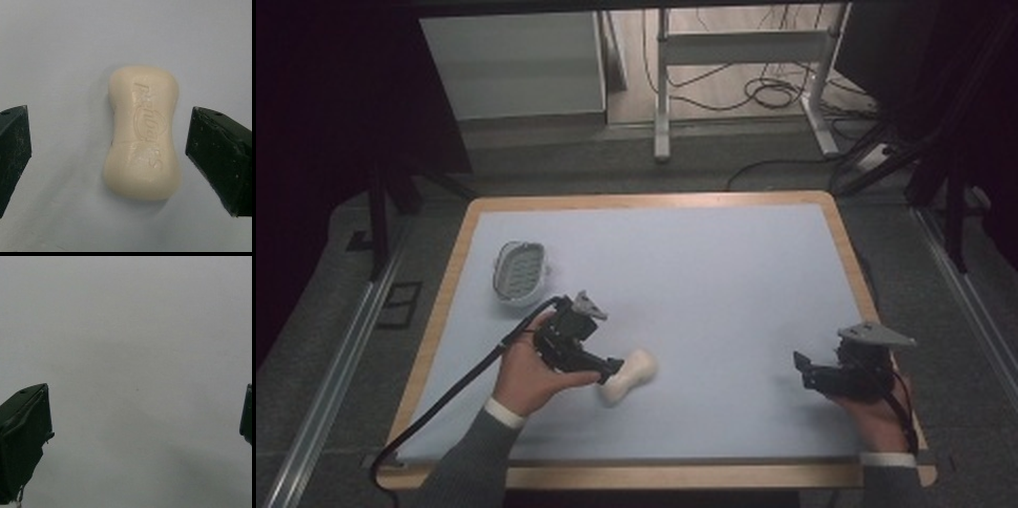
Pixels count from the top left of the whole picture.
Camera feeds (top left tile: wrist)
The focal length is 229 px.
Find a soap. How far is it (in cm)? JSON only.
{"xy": [143, 130], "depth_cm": 14.5}
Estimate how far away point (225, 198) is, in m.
0.082
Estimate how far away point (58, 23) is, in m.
0.196
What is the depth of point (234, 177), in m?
0.077
